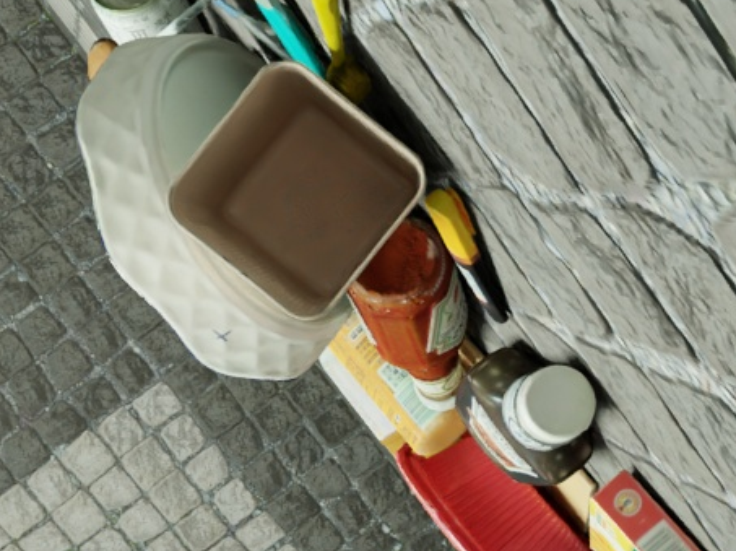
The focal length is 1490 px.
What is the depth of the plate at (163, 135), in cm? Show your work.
Opposite edges: (141, 38), (264, 381)
Physical size ≈ 20.1 cm
Size in the image = √((264 - 141)² + (381 - 38)²) = 364 px
Depth = focal length · physical size / size in the image = 1490 · 20.1 / 364 = 82.3 cm
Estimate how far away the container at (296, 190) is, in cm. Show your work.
Opposite edges: (217, 125), (376, 252)
Physical size ≈ 9.6 cm
Size in the image = √((376 - 217)² + (252 - 125)²) = 203 px
Depth = focal length · physical size / size in the image = 1490 · 9.6 / 203 = 70.5 cm
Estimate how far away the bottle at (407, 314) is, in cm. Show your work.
Opposite edges: (371, 258), (451, 407)
Physical size ≈ 9.9 cm
Size in the image = √((451 - 371)² + (407 - 258)²) = 169 px
Depth = focal length · physical size / size in the image = 1490 · 9.9 / 169 = 87.3 cm
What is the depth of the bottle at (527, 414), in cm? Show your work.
Opposite edges: (522, 343), (522, 483)
Physical size ≈ 7.4 cm
Size in the image = 483 - 343 = 140 px
Depth = focal length · physical size / size in the image = 1490 · 7.4 / 140 = 78.8 cm
